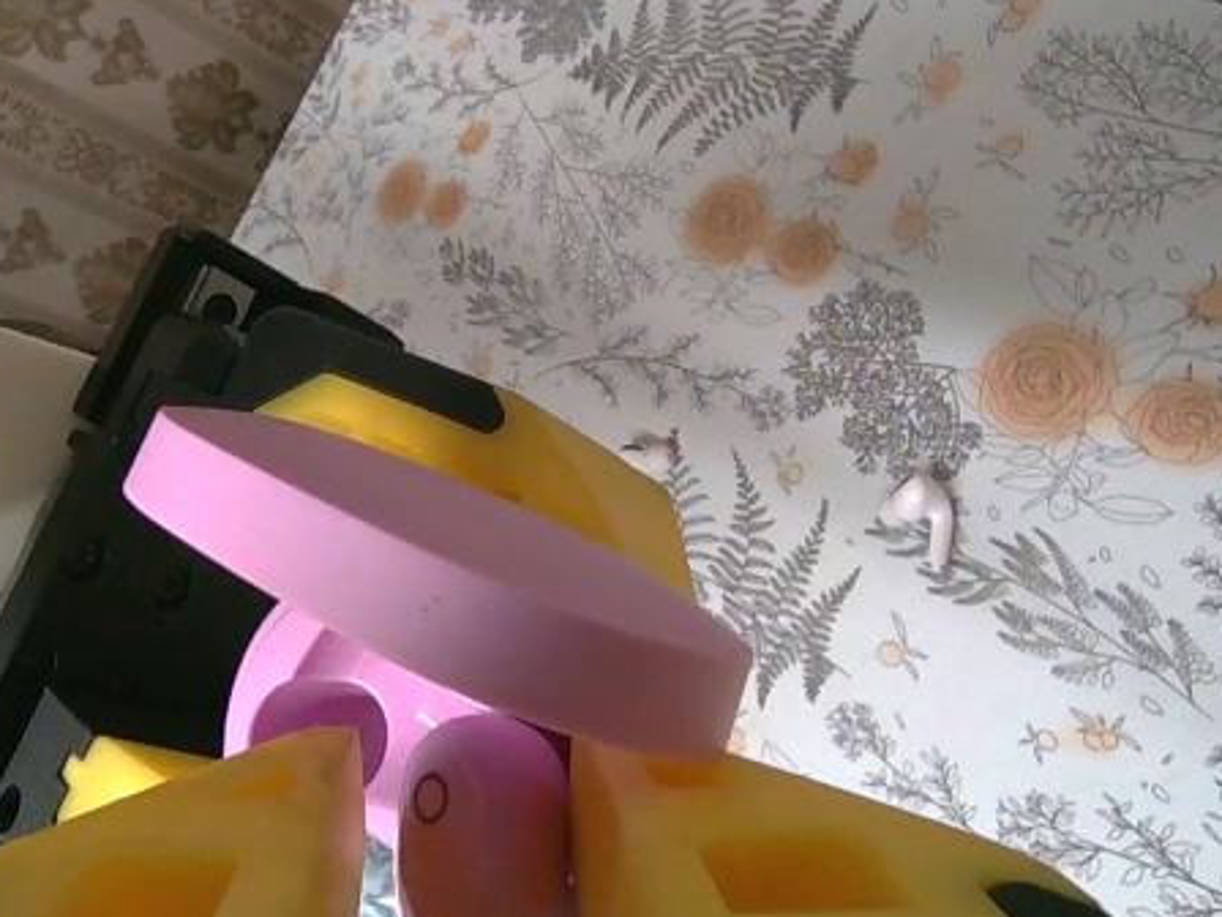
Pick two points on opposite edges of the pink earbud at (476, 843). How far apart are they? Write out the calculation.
Real size ≈ 1.5 cm
Opposite edges: (398, 847), (569, 839)
Apparent size = sqrt((569 - 398)^2 + (847 - 839)^2) = 171 px
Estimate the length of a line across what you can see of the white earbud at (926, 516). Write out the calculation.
Real size ≈ 2.3 cm
Opposite edges: (898, 489), (951, 540)
Apparent size = sqrt((951 - 898)^2 + (540 - 489)^2) = 74 px
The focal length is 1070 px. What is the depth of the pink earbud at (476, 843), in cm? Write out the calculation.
Distance = focal length * real size / apparent size = 1070 * 1.5 / 171 = 9.4 cm
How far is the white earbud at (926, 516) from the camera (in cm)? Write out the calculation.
Distance = focal length * real size / apparent size = 1070 * 2.3 / 74 = 33.3 cm
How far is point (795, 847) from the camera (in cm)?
7.1
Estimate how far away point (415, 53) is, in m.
0.64
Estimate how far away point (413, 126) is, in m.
0.62
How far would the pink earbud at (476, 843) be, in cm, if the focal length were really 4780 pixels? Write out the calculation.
Distance = focal length * real size / apparent size = 4780 * 1.5 / 171 = 41.9 cm
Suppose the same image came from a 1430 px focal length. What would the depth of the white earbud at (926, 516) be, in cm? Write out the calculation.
Distance = focal length * real size / apparent size = 1430 * 2.3 / 74 = 44.4 cm
